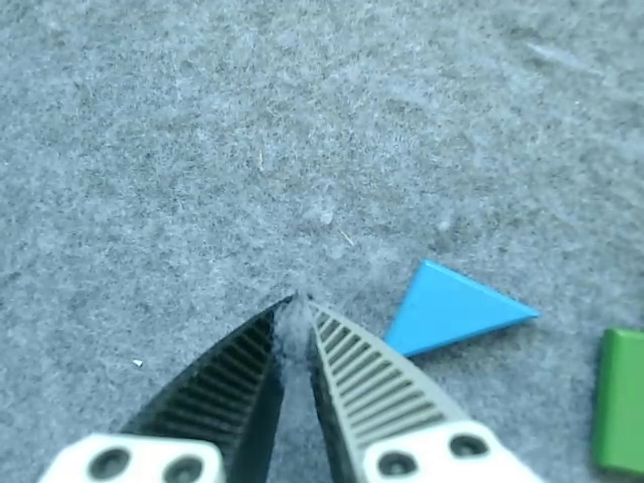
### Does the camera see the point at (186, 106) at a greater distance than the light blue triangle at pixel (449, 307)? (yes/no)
yes

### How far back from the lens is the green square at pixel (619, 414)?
approx. 11.4 cm

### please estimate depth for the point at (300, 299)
approx. 13.7 cm

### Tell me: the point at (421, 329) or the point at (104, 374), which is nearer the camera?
the point at (421, 329)

